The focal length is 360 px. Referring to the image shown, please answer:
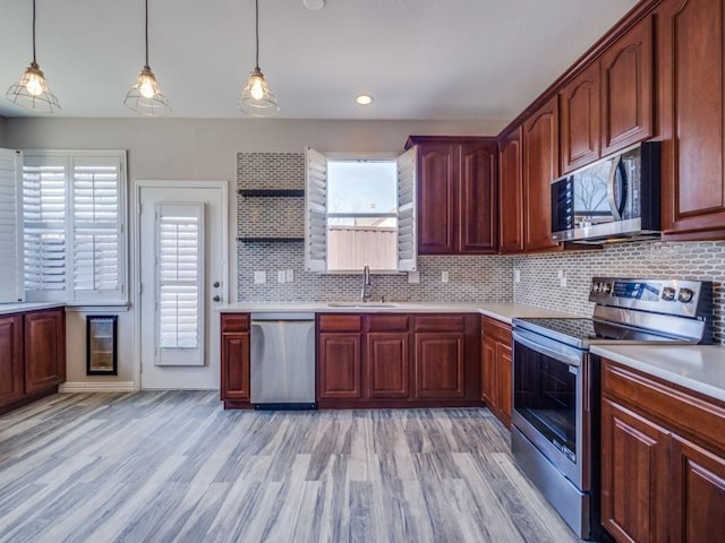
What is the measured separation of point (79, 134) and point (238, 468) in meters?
3.61

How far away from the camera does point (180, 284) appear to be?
3627 mm

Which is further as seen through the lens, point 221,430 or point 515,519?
point 221,430

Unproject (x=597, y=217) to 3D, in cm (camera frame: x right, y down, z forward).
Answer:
(127, -29, 196)

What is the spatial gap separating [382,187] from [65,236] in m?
3.20

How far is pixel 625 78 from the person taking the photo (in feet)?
5.90

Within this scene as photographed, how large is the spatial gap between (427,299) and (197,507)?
100 inches

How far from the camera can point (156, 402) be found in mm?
3355

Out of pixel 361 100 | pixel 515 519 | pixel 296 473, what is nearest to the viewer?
pixel 515 519

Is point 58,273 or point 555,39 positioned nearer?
point 555,39

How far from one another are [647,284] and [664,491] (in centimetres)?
112

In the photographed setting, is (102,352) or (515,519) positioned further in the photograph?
(102,352)

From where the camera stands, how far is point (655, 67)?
1623 millimetres

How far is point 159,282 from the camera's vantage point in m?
3.63

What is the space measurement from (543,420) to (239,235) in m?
3.01

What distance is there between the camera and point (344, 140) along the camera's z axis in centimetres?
371

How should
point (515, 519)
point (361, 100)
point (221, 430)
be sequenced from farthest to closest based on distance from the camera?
point (361, 100)
point (221, 430)
point (515, 519)

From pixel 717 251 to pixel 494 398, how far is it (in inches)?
67.3

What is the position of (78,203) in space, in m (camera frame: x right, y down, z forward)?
(-2.82, -0.68, 3.62)

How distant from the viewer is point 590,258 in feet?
8.44

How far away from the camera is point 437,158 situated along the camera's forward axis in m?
3.34

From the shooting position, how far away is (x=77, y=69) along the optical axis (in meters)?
2.81

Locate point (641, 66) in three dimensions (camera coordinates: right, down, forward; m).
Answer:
(1.30, -0.96, 1.69)
